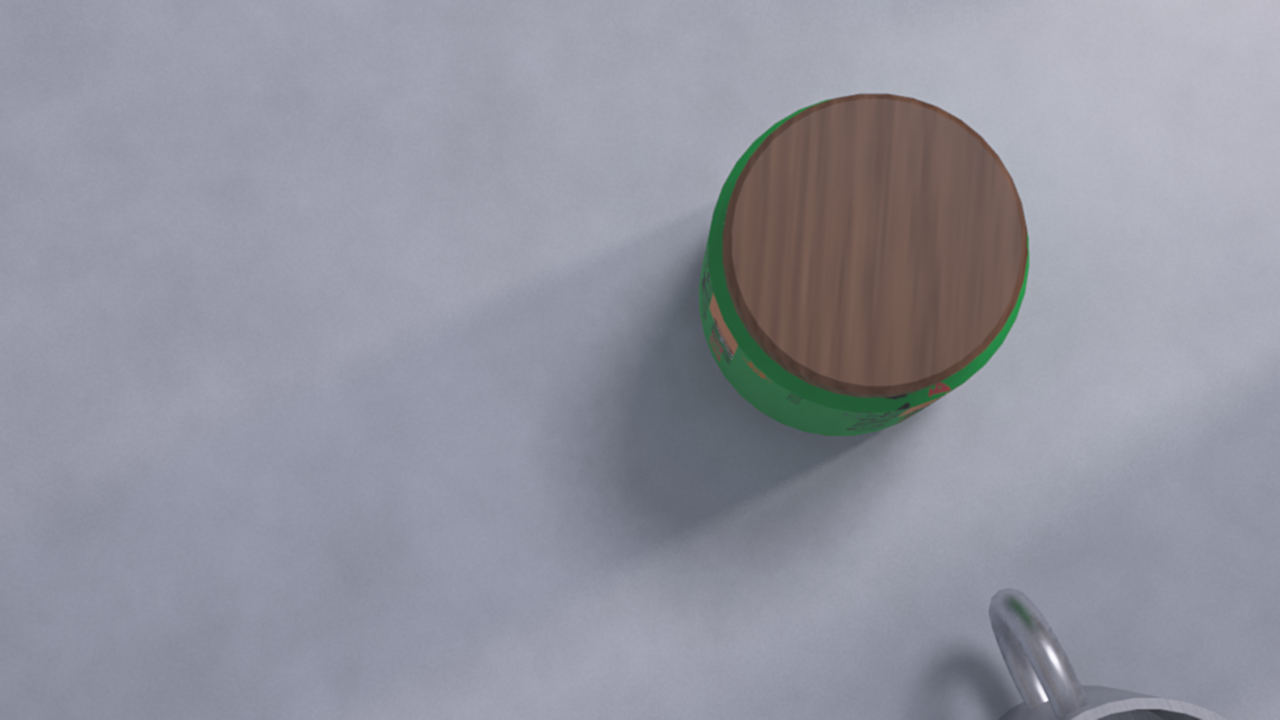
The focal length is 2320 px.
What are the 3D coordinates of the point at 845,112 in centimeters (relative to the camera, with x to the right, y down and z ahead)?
(5.4, -6.5, 61.3)

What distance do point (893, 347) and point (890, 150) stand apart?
52mm

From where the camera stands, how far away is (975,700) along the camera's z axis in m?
0.716

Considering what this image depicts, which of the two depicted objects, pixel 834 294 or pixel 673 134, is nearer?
pixel 834 294

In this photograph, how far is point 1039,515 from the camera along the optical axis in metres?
0.722

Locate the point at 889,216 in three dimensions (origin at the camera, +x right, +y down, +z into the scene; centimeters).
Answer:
(6.6, -3.8, 61.0)

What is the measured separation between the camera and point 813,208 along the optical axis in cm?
61.1

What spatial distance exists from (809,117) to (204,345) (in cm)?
22.2

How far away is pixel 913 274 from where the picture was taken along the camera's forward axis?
23.97 inches

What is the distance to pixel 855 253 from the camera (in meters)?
0.609

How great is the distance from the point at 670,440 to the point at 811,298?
0.128 m

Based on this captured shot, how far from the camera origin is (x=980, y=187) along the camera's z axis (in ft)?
2.006

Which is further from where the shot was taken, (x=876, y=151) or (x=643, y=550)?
(x=643, y=550)

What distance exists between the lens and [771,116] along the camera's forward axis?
28.90 inches

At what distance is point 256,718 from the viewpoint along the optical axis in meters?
0.715
